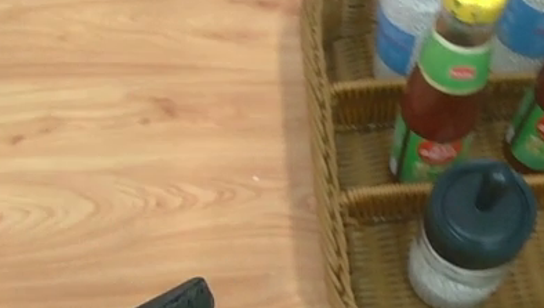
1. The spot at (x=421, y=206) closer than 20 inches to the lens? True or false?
true
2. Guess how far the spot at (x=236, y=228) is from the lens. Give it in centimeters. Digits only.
45.4
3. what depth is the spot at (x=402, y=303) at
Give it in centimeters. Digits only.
40.3
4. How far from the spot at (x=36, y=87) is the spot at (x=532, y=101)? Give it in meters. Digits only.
0.388
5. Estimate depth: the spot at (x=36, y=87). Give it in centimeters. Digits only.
53.1
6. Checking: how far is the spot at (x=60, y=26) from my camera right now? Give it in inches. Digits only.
22.0
